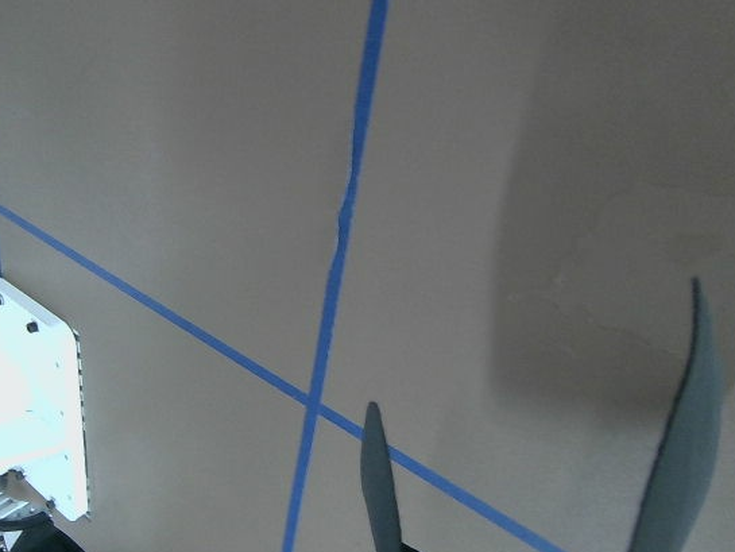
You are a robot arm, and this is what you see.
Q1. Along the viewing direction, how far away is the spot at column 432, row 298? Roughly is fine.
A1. 34 cm.

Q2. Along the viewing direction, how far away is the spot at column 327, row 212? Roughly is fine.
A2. 36 cm.

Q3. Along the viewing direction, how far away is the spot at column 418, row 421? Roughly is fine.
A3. 38 cm.

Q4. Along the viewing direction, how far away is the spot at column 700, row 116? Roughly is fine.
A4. 25 cm.

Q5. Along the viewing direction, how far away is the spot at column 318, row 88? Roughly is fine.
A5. 34 cm.

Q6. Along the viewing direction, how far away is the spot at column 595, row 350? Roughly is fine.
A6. 30 cm.

